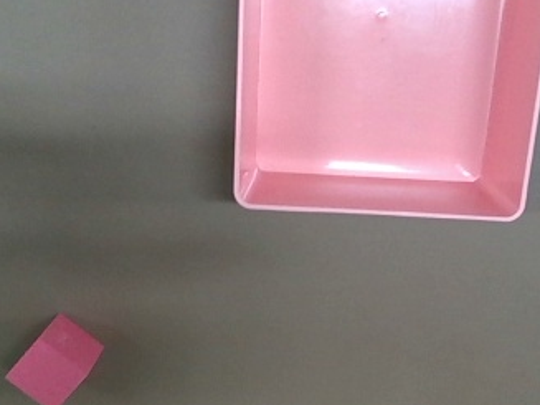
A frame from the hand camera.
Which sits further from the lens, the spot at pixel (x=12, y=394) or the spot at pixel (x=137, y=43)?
the spot at pixel (x=12, y=394)
